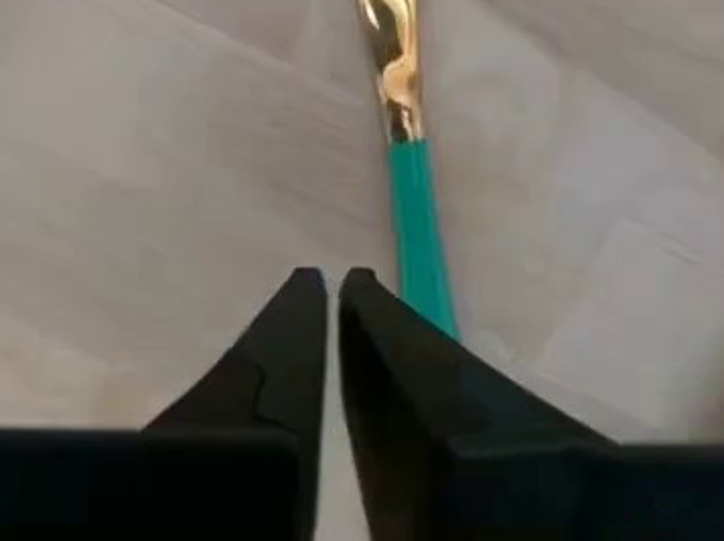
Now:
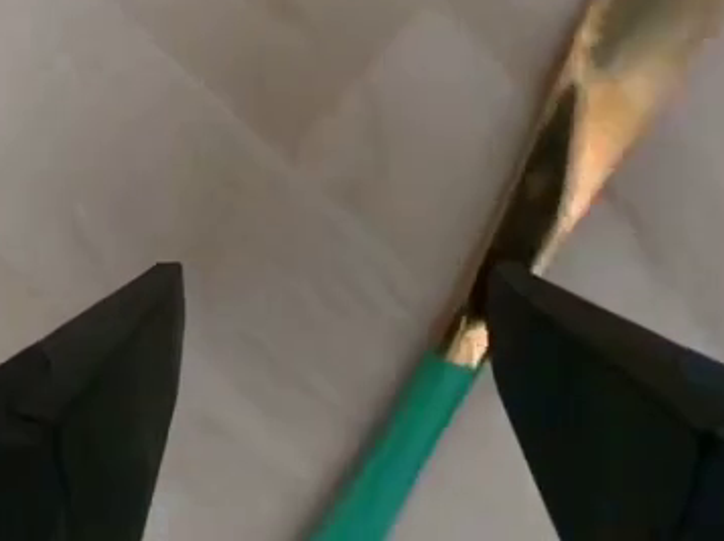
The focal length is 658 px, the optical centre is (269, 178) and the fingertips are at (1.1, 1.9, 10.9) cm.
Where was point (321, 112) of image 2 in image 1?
[298, 21]
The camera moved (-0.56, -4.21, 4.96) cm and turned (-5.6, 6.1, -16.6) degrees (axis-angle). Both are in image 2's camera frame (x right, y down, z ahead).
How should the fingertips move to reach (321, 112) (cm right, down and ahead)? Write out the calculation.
Same point in image 1: (298, 21)
Lens distortion: small
Corrected for the turn = (298, 21) rotated by (5.6, -6.1, 16.6) degrees = (283, -42)
Shift in y = -42 - 112 = -154 px
Pixels from centre = -42 - 178 = -220 px
Depth = (focal length · move down - pixels from centre · move ahead) / shift = (658 · (-4.21) - (-220) · 4.96) / (-154) = (-2770.18 - (-1091.2)) / (-154) = -1678.98 / (-154) = 10.9 cm
Right of the camera = (x - centre x) · depth / focal length = (321 - 269) · 10.9 / 658 = 0.9 cm
Down from the camera = (y - centre y) · depth / focal length = (112 - 178) · 10.9 / 658 = -1.1 cm
Offset = (right, down, depth) - fingertips = (0.9, -1.1, 10.9) - (1.1, 1.9, 10.9) = (-0.2, -3.0, 0.0) cm
If I closed now, would that point be between the fingertips? no
